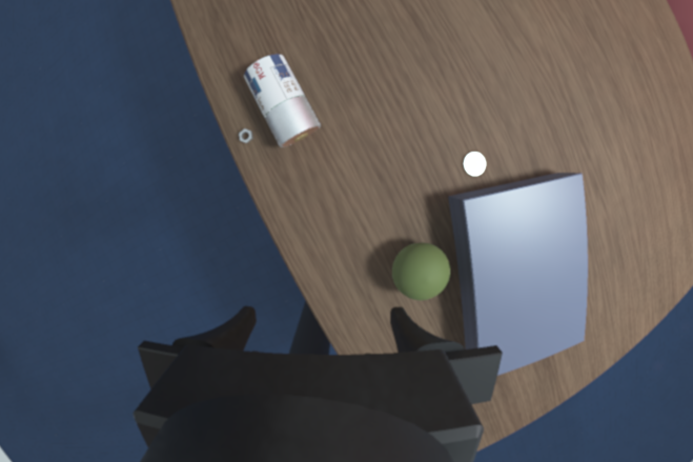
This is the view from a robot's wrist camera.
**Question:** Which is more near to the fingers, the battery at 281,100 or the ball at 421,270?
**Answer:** the ball

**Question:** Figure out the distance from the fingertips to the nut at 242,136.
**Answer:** approx. 15.9 centimetres

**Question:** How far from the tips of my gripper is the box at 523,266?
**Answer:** approx. 16.2 centimetres

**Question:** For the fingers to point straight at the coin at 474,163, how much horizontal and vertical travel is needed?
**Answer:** right: 11.4 centimetres, up: 6.9 centimetres

